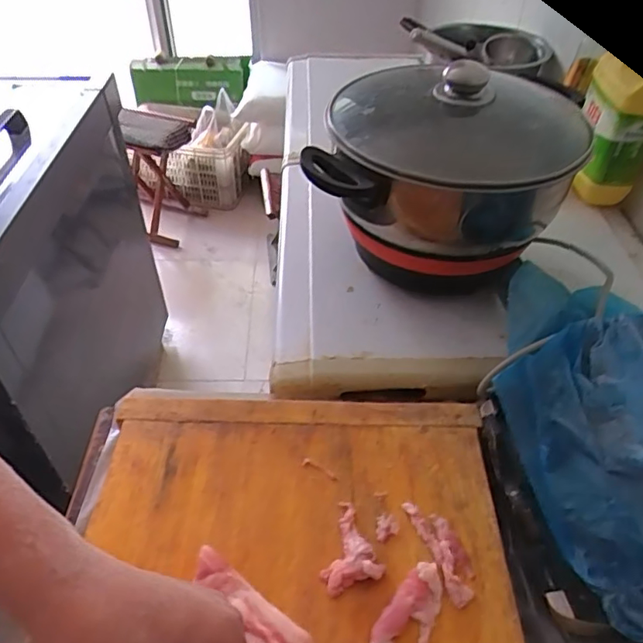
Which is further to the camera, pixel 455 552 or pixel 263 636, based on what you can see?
pixel 455 552

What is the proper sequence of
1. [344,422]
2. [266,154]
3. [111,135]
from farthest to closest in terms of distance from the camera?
[266,154]
[111,135]
[344,422]

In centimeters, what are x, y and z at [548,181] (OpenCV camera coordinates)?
(22.1, -13.6, 53.5)

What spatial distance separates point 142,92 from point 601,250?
7.887 feet

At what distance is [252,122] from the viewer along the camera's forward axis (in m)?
2.308

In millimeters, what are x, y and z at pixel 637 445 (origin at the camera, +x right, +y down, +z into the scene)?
(247, 97, 430)

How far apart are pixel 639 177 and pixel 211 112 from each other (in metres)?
1.884

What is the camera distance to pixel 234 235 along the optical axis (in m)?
2.429

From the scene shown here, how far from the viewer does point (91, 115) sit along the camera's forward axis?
53.73 inches

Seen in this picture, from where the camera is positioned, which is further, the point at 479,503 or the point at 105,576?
the point at 479,503

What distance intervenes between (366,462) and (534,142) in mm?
425

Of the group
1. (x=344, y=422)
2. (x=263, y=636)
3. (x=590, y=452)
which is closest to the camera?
(x=263, y=636)

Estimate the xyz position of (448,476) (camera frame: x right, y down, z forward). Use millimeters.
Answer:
(119, 145, 515)

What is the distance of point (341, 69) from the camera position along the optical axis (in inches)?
51.44

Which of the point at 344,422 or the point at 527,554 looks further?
the point at 344,422

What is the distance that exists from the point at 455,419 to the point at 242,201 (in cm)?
205.4

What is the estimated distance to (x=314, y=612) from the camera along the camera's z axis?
16.77 inches

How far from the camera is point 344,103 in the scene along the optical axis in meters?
0.701

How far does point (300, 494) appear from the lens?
49.8 cm

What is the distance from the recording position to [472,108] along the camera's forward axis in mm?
586

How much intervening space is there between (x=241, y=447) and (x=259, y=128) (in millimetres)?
2028

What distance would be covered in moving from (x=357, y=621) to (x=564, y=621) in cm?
16.2

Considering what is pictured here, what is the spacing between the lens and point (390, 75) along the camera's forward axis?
0.653 metres
